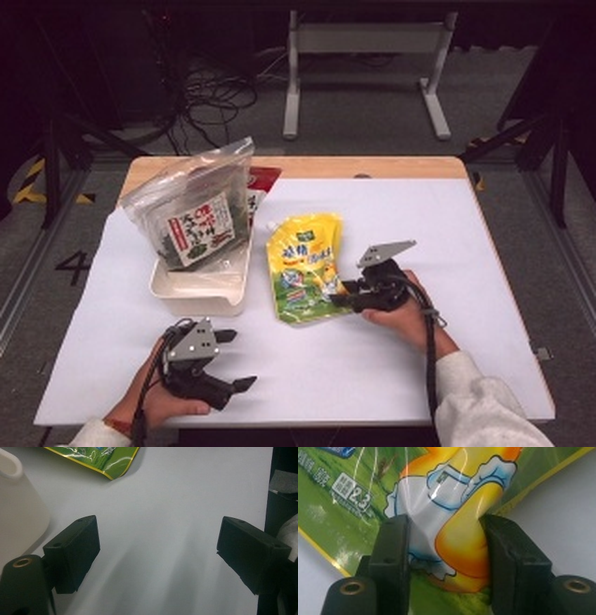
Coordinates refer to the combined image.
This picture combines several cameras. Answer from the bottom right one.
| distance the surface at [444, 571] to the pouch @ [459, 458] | 3.6cm. |
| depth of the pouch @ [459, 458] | 9.5cm. |
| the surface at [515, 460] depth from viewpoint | 9.0cm. |
